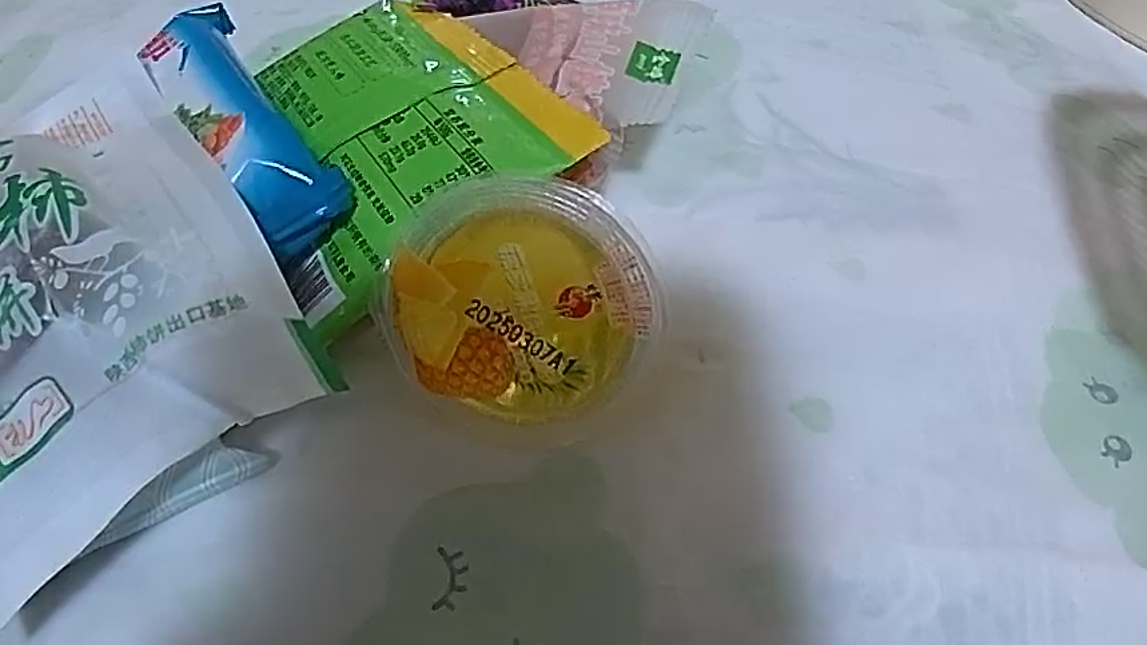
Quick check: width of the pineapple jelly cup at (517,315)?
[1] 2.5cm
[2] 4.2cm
[2]

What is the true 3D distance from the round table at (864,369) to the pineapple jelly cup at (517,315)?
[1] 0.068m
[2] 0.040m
[1]

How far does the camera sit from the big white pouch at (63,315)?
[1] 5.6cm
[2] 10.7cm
[2]

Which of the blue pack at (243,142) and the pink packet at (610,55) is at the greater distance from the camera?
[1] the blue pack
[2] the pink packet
[2]

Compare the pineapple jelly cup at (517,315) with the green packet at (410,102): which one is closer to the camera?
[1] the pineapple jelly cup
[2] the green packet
[1]

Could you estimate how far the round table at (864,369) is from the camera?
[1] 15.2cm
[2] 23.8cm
[1]

